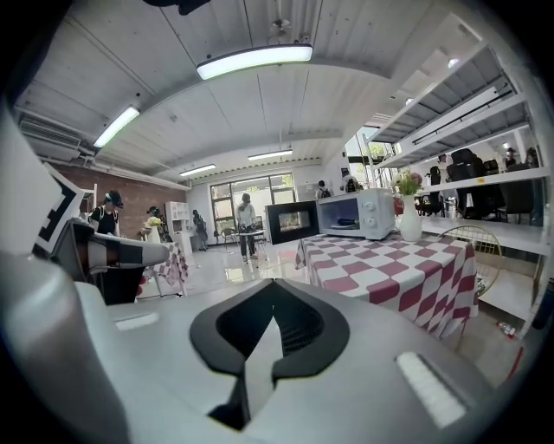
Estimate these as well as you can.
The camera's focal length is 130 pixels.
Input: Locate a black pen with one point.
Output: I can't find the black pen in this picture.
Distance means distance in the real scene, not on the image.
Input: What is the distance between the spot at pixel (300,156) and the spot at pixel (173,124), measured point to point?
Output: It comes to 3.76 m.
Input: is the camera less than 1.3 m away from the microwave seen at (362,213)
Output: Yes
